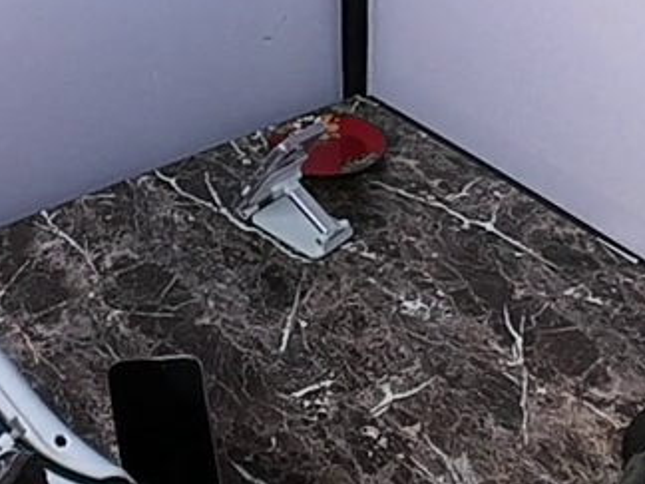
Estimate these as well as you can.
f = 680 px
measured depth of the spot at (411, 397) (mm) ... 600
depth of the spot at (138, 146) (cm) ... 92.6
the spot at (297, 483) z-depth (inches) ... 21.0
